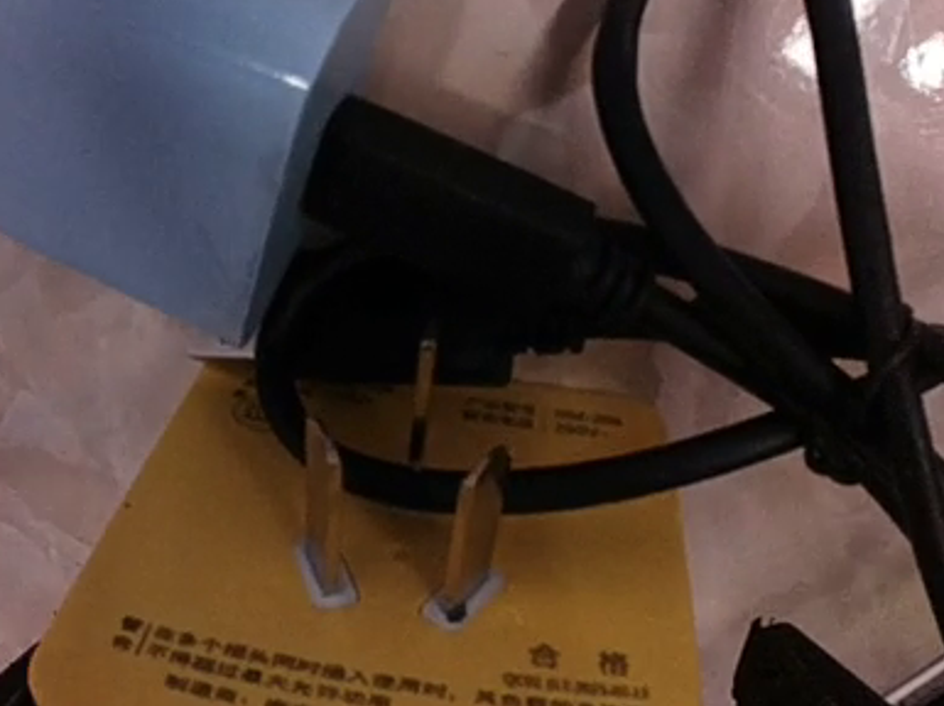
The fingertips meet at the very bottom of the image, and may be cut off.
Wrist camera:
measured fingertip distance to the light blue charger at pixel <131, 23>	79 millimeters
